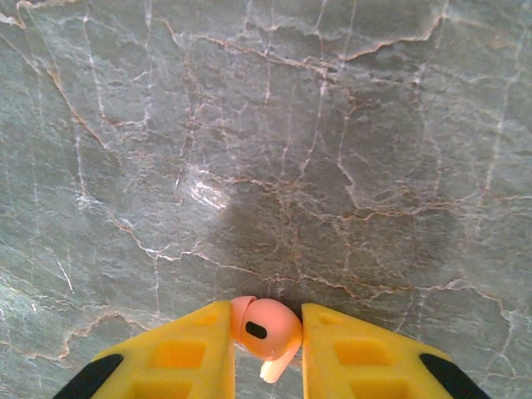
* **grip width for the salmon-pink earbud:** 1.5 centimeters
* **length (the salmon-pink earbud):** 2.3 centimeters
